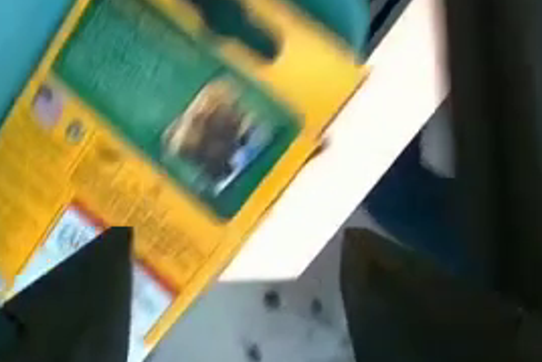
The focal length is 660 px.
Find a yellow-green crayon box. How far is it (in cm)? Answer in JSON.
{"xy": [178, 104], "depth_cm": 16.4}
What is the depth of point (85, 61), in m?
0.173
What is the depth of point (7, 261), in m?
0.190
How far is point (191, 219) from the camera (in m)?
0.166
